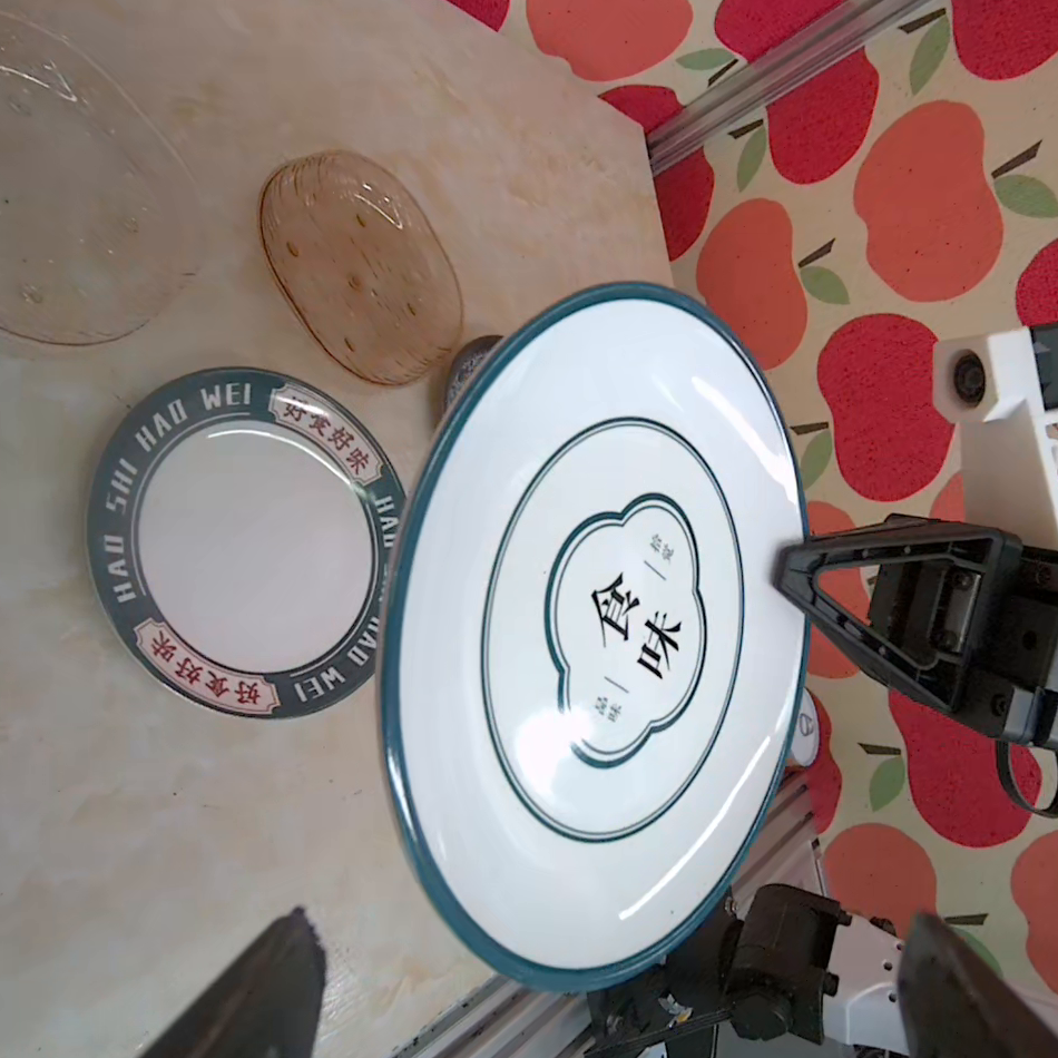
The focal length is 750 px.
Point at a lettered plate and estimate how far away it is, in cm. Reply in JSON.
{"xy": [591, 672], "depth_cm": 20.5}
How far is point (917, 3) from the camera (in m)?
0.75
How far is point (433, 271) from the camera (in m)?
0.56
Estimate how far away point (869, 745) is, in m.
0.82
